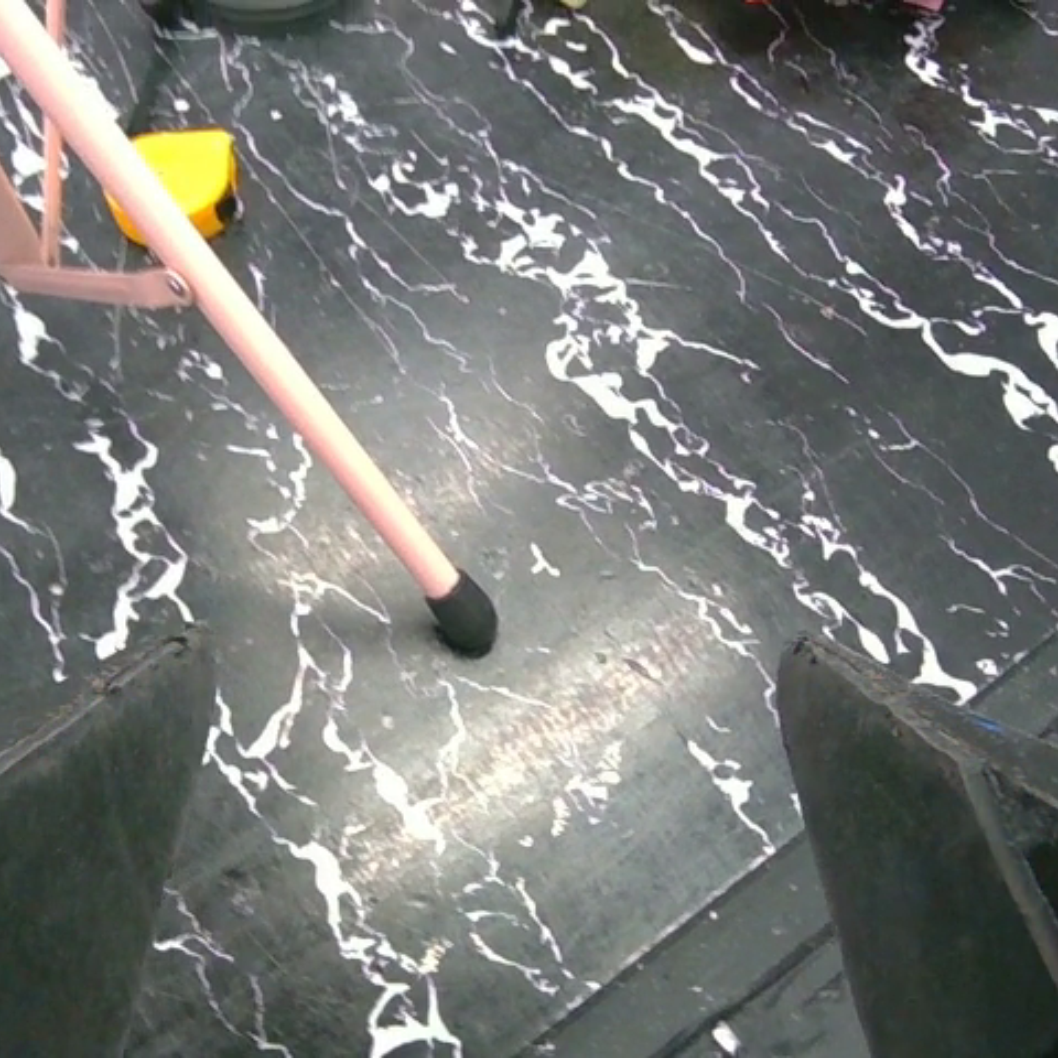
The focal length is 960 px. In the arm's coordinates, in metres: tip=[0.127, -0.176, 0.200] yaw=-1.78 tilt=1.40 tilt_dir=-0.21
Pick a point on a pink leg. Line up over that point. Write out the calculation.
Pink leg: pixel (73, 104)
Where the gripper would land: (482, 875)
Error right in the picture ≈ -0.108 m
Error up in the picture ≈ 0.156 m
Picture right, in the arm's axes = (cos(yaw), sin(yaw)) = (cos(-1.78), sin(-1.78)) = (-0.208, -0.978)
Picture up, in the arm's axes = (-sin(yaw), cos(yaw)) = (0.978, -0.208)
Move = error right × picture right + error up × picture up = -0.108 × (-0.208, -0.978) + 0.156 × (0.978, -0.208) = (0.175, 0.073) m
Goal = tip + move = (0.127, -0.176) + (0.175, 0.073) = (0.302, -0.103) m
Length of the move = √(0.175² + 0.073²) = 0.190 m
Lined up before moving (within 0.02 m)? 0.190 ≥ 0.02, so no
